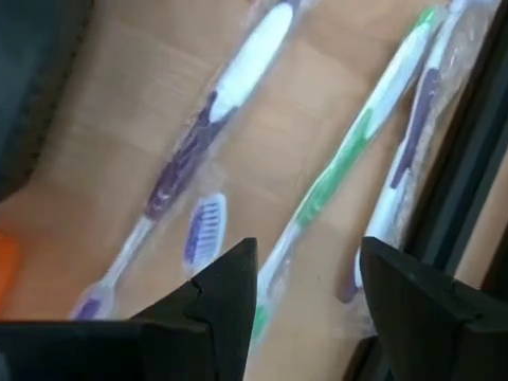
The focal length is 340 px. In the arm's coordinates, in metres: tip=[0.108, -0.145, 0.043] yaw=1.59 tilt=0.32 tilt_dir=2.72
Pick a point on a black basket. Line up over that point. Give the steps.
Black basket: at (5, 40)
Where the gripper would land: (281, 223)
Error right in the image ≈ -0.111 m
Error up in the image ≈ 0.075 m
Image right, in the arm's axes = (cos(yaw), sin(yaw)) = (cos(1.59), sin(1.59)) = (-0.019, 1.000)
Image up, in the arm's axes = (-sin(yaw), cos(yaw)) = (-1.000, -0.019)
Move = error right × image right + error up × image up = -0.111 × (-0.019, 1.000) + 0.075 × (-1.000, -0.019) = (-0.073, -0.112) m
Goal = tip + move = (0.108, -0.145) + (-0.073, -0.112) = (0.035, -0.257) m
Distance to move = √((-0.073)² + (-0.112)²) = 0.134 m
Lined up already (within 0.02 m)? 0.134 ≥ 0.02, so no
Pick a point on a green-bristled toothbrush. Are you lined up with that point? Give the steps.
Green-bristled toothbrush: at (403, 68)
Where the gripper would land: (281, 223)
Error right in the image ≈ 0.057 m
Error up in the image ≈ 0.073 m
Image right, in the arm's axes = (cos(yaw), sin(yaw)) = (cos(1.59), sin(1.59)) = (-0.019, 1.000)
Image up, in the arm's axes = (-sin(yaw), cos(yaw)) = (-1.000, -0.019)
Move = error right × image right + error up × image up = 0.057 × (-0.019, 1.000) + 0.073 × (-1.000, -0.019) = (-0.074, 0.056) m
Goal = tip + move = (0.108, -0.145) + (-0.074, 0.056) = (0.034, -0.089) m
Distance to move = √((-0.074)² + 0.056²) = 0.093 m
Lined up (within 0.02 m)? 0.093 ≥ 0.02, so no
